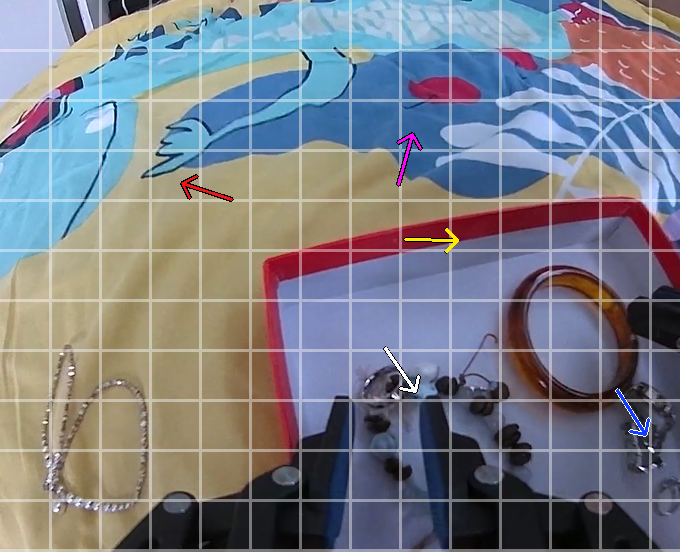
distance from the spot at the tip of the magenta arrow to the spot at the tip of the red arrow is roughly 16 centimetres
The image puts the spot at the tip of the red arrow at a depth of 22 centimetres.
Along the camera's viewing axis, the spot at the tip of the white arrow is 14 centimetres out.
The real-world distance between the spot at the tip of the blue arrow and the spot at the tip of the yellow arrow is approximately 13 centimetres.
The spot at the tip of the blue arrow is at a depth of 11 centimetres.
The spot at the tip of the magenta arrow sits 23 centimetres from the camera.
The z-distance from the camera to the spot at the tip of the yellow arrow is 15 centimetres.
